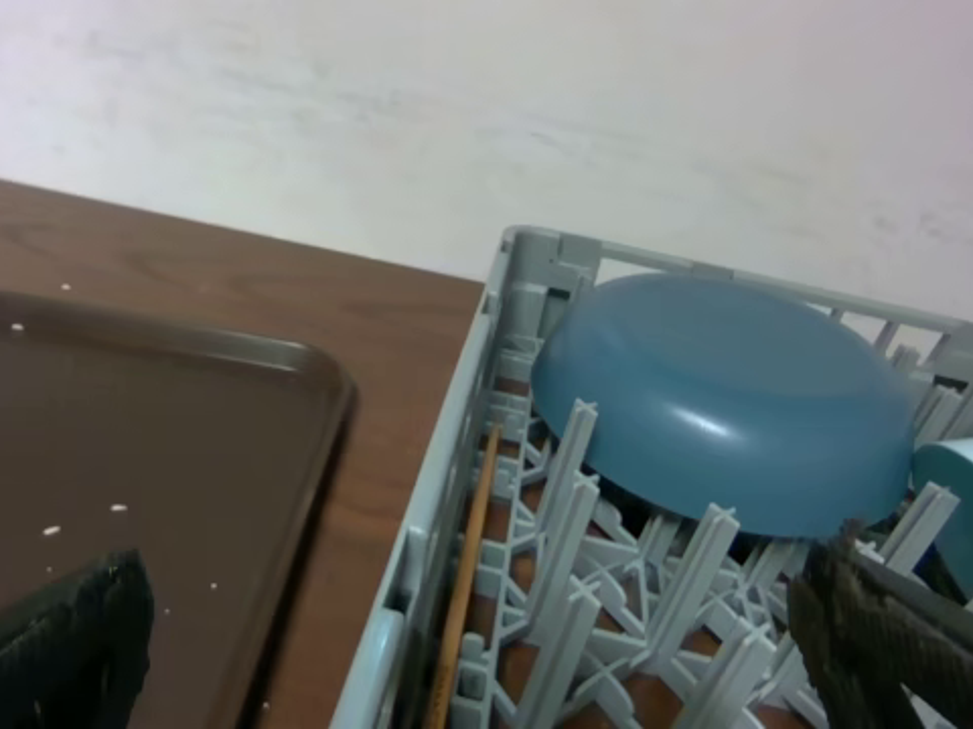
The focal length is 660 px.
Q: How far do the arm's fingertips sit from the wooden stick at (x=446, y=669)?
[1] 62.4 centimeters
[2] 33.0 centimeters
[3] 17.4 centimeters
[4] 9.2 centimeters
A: [3] 17.4 centimeters
